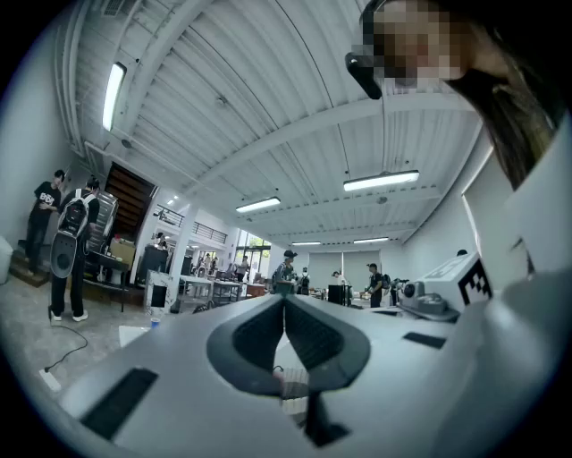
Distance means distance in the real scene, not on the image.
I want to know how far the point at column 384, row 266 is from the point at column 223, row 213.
I'd say 233.6 inches.
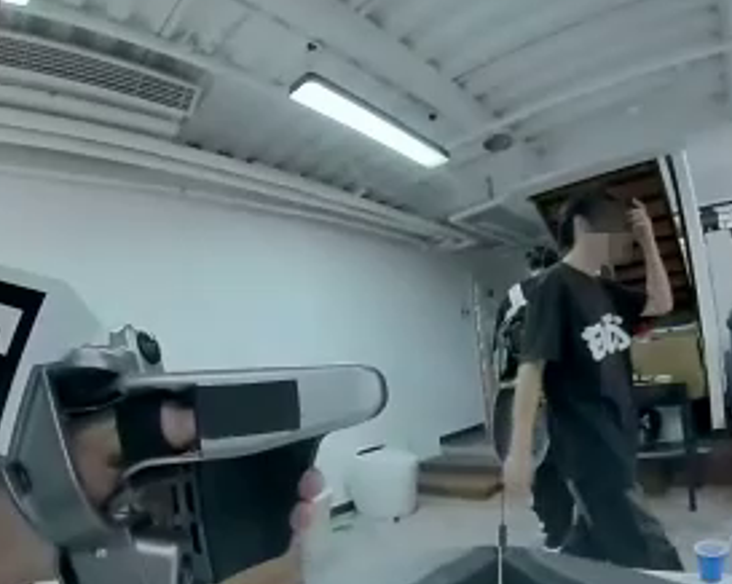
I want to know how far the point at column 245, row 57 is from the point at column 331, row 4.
I'd say 24.5 inches.
